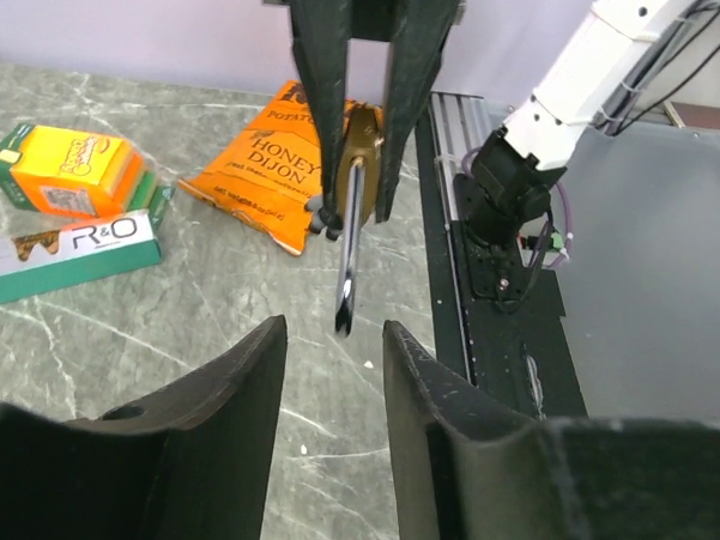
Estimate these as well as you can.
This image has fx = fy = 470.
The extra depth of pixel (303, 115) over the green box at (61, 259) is 185 millimeters.
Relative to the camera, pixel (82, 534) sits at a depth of 44 millimeters.
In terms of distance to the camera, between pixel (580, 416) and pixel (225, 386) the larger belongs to pixel (580, 416).
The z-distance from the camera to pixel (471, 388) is 93 millimeters.
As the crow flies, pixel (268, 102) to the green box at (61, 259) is 378 millimeters.
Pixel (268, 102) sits 699 millimeters from the camera.
